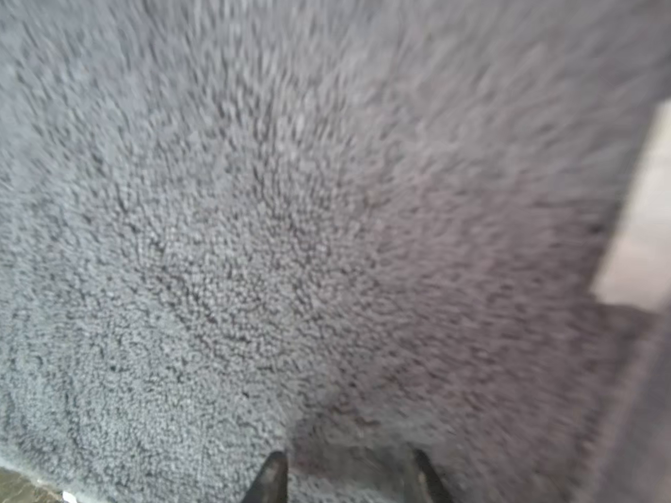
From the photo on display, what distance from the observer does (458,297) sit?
8.5 centimetres

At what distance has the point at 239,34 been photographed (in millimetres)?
84

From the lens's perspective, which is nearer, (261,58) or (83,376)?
(261,58)

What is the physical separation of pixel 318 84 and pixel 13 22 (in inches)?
3.30

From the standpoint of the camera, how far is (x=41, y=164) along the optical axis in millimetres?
102

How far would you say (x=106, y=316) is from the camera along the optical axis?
105 mm

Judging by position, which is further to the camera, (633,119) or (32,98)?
(32,98)

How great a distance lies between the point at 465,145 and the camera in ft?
0.265

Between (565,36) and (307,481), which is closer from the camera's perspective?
(565,36)

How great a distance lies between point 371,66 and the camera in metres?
0.081

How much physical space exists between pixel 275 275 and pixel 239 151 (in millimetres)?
31

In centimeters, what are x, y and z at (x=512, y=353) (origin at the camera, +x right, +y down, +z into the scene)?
(4.3, 2.4, 8.4)

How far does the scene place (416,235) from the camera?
85mm

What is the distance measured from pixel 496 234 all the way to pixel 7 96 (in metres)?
0.135

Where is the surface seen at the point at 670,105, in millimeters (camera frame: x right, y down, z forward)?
(70, -28, 72)

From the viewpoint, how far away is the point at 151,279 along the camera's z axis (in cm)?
10.0

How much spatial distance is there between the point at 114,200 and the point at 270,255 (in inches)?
1.82
